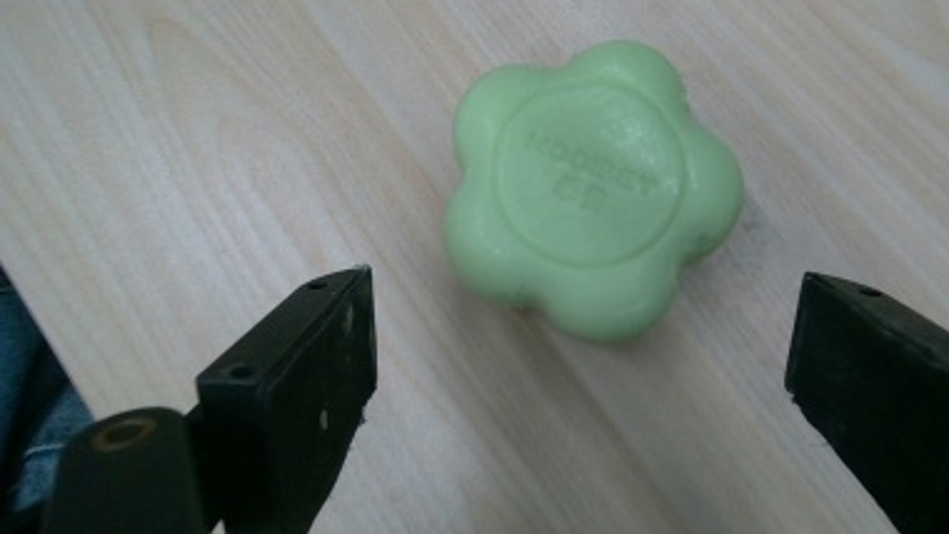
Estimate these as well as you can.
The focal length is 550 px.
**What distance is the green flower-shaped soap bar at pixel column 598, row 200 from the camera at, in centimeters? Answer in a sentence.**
The range from the camera to the green flower-shaped soap bar at pixel column 598, row 200 is 10.8 centimeters.

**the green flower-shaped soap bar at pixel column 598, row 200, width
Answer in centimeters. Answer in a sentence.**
To grasp the green flower-shaped soap bar at pixel column 598, row 200, the gripper must open about 5.7 centimeters.

